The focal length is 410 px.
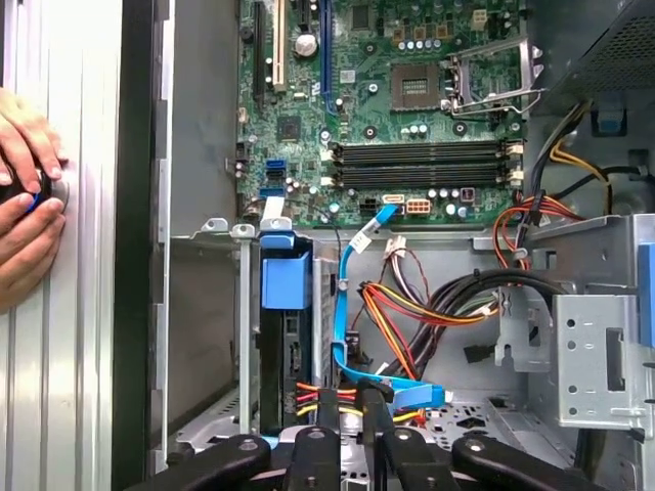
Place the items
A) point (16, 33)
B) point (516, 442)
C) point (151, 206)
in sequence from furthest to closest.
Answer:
point (16, 33)
point (516, 442)
point (151, 206)

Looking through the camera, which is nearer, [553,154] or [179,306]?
[179,306]

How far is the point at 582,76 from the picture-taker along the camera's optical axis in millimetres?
271

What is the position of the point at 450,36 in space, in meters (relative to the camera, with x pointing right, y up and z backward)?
(0.105, 0.183, -0.342)

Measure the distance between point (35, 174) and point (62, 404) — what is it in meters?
0.230

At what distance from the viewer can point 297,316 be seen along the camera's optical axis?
215 millimetres

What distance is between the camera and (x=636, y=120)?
0.327 metres

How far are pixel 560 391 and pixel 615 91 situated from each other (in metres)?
0.240

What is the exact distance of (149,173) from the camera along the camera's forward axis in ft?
0.688

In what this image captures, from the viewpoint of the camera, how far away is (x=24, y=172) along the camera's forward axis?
37.5cm

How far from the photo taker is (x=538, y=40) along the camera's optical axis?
311 millimetres

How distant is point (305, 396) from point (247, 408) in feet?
0.113

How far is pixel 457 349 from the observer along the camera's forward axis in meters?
0.346

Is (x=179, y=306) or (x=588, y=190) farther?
(x=588, y=190)

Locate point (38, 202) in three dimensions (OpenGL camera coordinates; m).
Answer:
(-0.279, 0.047, -0.387)

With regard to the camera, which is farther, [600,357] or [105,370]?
[105,370]

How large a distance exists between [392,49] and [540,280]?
231 mm

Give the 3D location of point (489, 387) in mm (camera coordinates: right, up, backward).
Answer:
(138, -116, -342)

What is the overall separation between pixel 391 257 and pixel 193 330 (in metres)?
0.166

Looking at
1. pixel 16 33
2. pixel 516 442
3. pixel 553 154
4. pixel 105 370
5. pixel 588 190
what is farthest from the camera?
pixel 16 33

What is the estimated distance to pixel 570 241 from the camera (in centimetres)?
24.6

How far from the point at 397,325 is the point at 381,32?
256 mm

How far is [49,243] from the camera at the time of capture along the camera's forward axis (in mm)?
394
